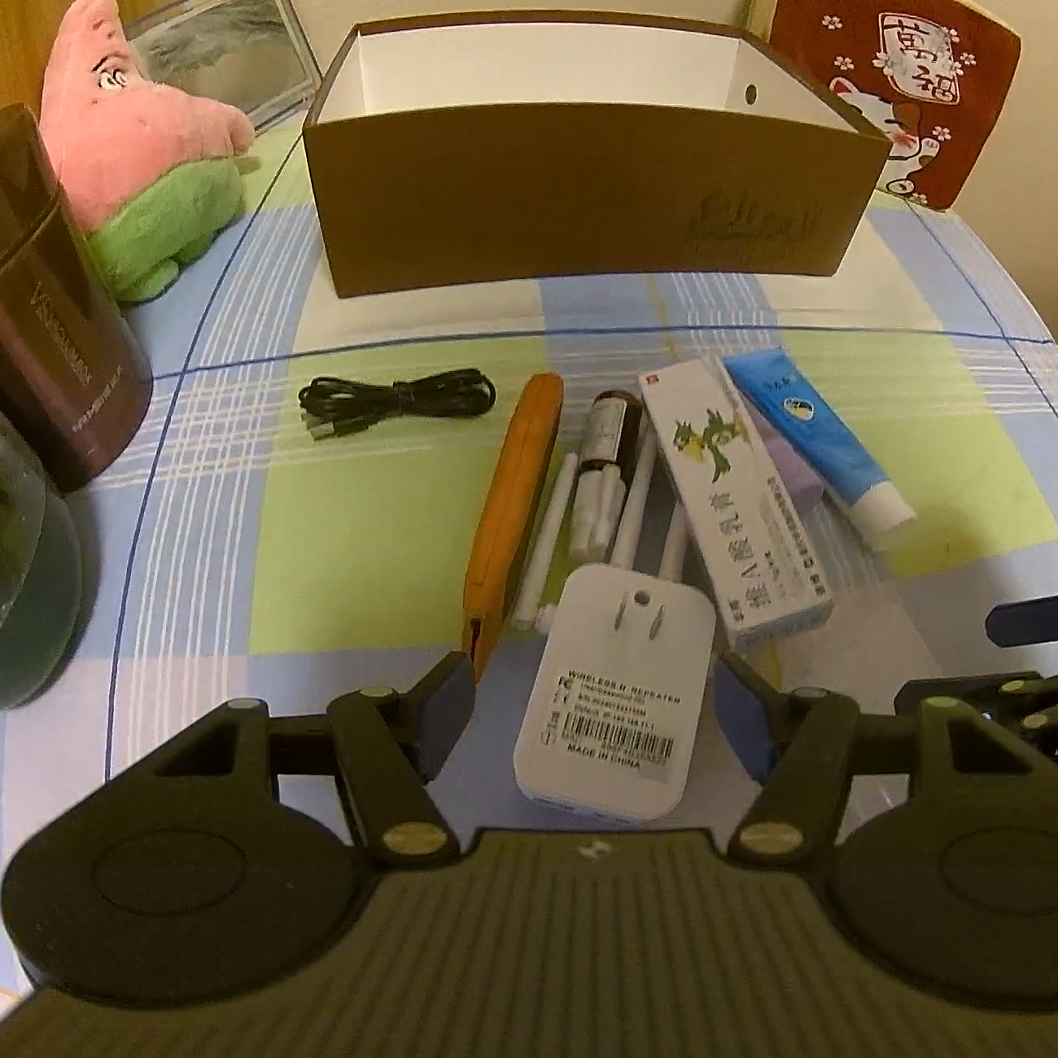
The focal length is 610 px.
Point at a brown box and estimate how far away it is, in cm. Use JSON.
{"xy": [587, 196], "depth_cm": 30.5}
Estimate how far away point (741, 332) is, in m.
0.35
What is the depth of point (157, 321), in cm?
31.1
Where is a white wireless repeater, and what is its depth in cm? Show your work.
Location: (615, 690)
Opposite edges: (556, 608), (709, 650)
Size in the image = √((709 − 556)² + (650 − 608)²) = 159 px
Actual size ≈ 5.6 cm
Depth = focal length × actual size ÷ size in the image = 610 × 5.6 ÷ 159 = 21.5 cm
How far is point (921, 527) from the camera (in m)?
0.29
